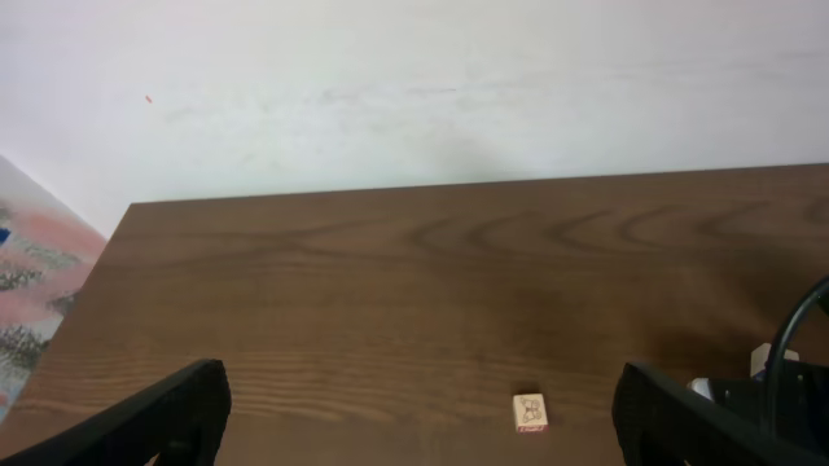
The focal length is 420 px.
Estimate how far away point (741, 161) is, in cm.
62.5
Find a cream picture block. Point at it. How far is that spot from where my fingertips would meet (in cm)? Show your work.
Where the fingertips would meet: pixel (413, 381), depth ≈ 9.5 cm
Cream picture block: pixel (530, 413), depth ≈ 42.8 cm
Ahead = object depth - fingertip depth = 42.8 - 9.5 = 33.3 cm
Right of the fingertips ≈ 11.6 cm
Down from the fingertips ≈ 15.1 cm
Straight-line distance = √(ahead² + right² + down²) = √(33.3² + 11.6² + 15.1²) = 38.4 cm
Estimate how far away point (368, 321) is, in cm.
54.8
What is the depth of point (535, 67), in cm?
54.9
